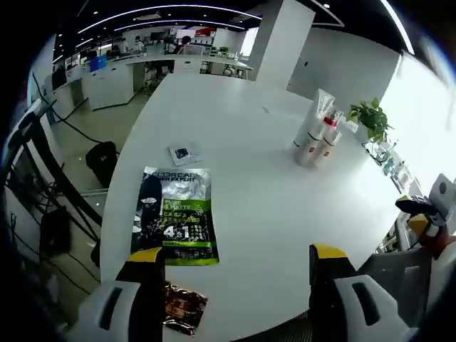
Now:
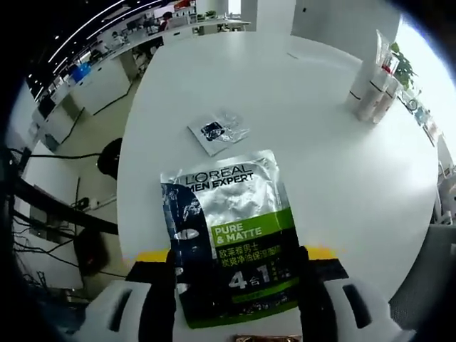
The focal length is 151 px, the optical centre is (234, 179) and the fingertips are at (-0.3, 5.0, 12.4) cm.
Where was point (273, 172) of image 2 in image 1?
[206, 180]
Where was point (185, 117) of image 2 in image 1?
[168, 139]
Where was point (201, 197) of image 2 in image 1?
[163, 183]
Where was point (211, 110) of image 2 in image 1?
[187, 139]
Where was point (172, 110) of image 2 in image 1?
[163, 133]
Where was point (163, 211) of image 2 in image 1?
[140, 186]
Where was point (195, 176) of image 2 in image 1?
[163, 173]
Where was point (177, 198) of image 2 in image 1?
[150, 181]
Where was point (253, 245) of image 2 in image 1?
[183, 214]
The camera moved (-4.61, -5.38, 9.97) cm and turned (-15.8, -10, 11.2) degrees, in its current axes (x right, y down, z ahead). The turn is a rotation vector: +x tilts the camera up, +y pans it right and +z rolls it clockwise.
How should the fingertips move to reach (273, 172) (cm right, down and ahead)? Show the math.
Same point in image 1: (206, 180)
Lens distortion: small
With the camera's turn undone = (206, 180) rotated by (15.8, 10, -11.2) degrees = (229, 141)
Parallax in x = 229 - 273 = -44 px
Pixels from centre = 229 - 234 = -5 px
Depth = (focal length * move right - pixels from centre * move ahead) / parallax = (151 * (-4.61) - (-5) * 9.97) / (-44) = (-696.11 - (-49.85)) / (-44) = -646.26 / (-44) = 14.7 cm
Right of the camera = (x - centre x) * depth / focal length = (273 - 234) * 14.7 / 151 = 3.8 cm
Down from the camera = (y - centre y) * depth / focal length = (172 - 179) * 14.7 / 151 = -0.7 cm
Offset = (right, down, depth) - fingertips = (3.8, -0.7, 14.7) - (-0.3, 5.0, 12.4) = (4.1, -5.7, 2.3) cm
Between the fingers? no
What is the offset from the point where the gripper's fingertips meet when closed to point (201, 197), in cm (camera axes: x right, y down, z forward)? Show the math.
Same point in image 1: (163, 183)
Lens distortion: small
With the camera's turn undone = (163, 183) rotated by (15.8, 10, -11.2) degrees = (190, 153)
Parallax in y = 153 - 197 = -44 px
Pixels from centre = 153 - 179 = -26 px
Depth = (focal length * move down - pixels from centre * move ahead) / parallax = (151 * (-5.38) - (-26) * 9.97) / (-44) = (-812.38 - (-259.22)) / (-44) = -553.16 / (-44) = 12.6 cm
Right of the camera = (x - centre x) * depth / focal length = (201 - 234) * 12.6 / 151 = -2.8 cm
Down from the camera = (y - centre y) * depth / focal length = (197 - 179) * 12.6 / 151 = 1.5 cm
Offset = (right, down, depth) - fingertips = (-2.8, 1.5, 12.6) - (-0.3, 5.0, 12.4) = (-2.5, -3.5, 0.2) cm
Between the fingers? no
